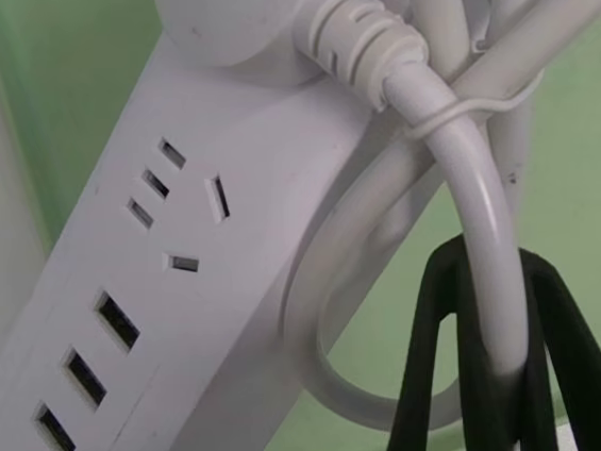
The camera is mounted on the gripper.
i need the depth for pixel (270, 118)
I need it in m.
Looks like 0.157 m.

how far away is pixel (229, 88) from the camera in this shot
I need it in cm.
Roughly 16.3 cm.

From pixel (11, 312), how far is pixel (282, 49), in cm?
Roughly 16.3 cm.

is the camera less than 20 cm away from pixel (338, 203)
yep

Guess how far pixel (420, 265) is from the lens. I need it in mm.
Pixel (420, 265) sits about 244 mm away.

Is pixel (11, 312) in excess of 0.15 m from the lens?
yep

